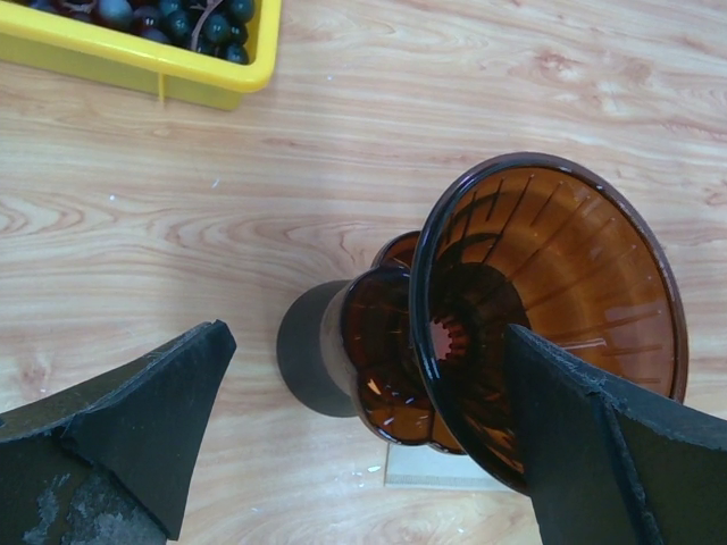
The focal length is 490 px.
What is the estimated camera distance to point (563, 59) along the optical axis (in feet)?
1.577

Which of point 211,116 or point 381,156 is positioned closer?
point 211,116

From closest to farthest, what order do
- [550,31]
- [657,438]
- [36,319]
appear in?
1. [657,438]
2. [36,319]
3. [550,31]

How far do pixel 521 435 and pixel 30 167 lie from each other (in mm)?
312

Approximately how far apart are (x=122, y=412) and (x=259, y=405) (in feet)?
0.762

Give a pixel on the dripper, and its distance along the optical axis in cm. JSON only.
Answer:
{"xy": [554, 285], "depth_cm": 19.2}

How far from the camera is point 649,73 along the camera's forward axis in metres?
0.525

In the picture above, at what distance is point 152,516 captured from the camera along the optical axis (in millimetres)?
100

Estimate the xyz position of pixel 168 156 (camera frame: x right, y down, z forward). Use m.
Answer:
(-0.129, -0.077, 0.324)

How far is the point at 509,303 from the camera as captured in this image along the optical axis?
20.4cm

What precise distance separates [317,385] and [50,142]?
221 millimetres

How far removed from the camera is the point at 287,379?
313mm

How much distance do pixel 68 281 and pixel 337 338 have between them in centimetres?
18.0

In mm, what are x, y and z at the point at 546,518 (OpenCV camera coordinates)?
(42, 57, 112)

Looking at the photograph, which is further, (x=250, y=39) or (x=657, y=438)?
(x=250, y=39)

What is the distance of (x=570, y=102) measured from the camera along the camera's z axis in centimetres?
47.1

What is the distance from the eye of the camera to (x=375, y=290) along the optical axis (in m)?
0.203

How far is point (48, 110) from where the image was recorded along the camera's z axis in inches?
11.95
